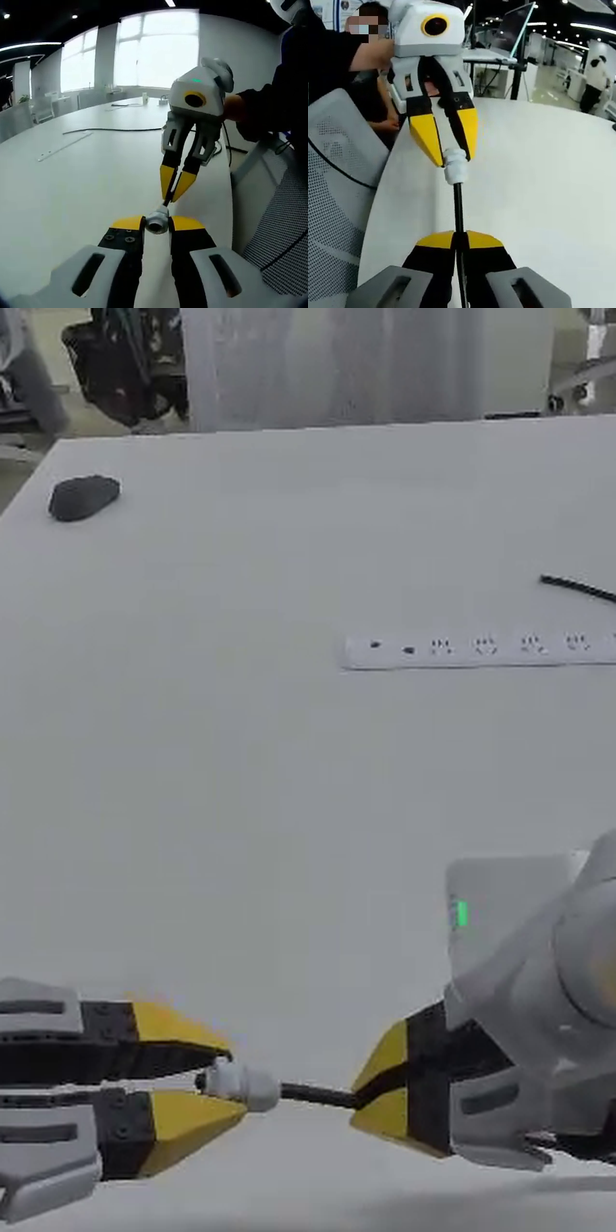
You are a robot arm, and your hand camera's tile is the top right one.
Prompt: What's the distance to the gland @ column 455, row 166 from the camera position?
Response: I'd estimate 125 mm.

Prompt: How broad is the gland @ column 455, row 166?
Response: 18 mm, roughly.

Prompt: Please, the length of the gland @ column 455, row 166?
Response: I'd say 29 mm.

